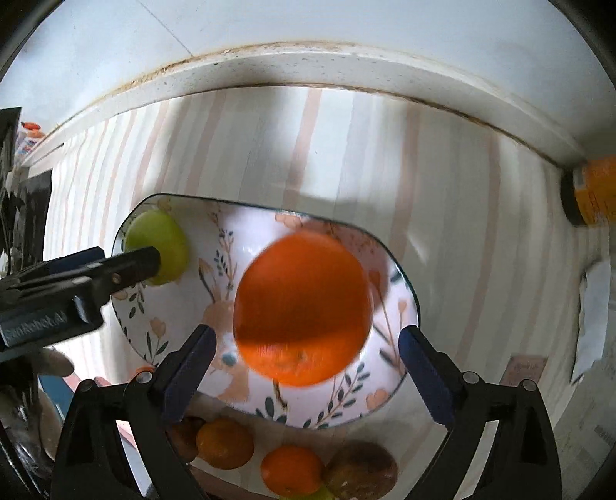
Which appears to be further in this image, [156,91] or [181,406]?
[156,91]

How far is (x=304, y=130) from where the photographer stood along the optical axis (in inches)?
7.04

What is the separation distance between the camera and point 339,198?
0.177 meters

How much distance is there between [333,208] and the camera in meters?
0.178

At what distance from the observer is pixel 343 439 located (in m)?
0.185

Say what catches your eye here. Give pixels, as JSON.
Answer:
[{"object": "orange", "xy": [304, 308]}, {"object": "plate", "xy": [396, 271]}]

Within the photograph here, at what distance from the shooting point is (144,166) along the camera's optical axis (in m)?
0.211

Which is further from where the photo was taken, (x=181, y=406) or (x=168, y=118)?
(x=168, y=118)

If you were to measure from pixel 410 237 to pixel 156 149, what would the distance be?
0.272 metres

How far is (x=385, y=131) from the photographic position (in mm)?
167

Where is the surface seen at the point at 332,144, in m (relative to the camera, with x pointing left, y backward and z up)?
(-0.021, -0.176, 0.095)

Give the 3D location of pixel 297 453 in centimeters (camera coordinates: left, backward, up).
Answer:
(0.8, -16.7, -17.8)

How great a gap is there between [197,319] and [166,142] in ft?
0.625

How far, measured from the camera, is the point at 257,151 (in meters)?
0.187

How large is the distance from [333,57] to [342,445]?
0.342 metres

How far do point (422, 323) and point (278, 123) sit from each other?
207 millimetres

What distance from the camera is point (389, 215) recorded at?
0.562ft

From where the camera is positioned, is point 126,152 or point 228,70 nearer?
point 228,70
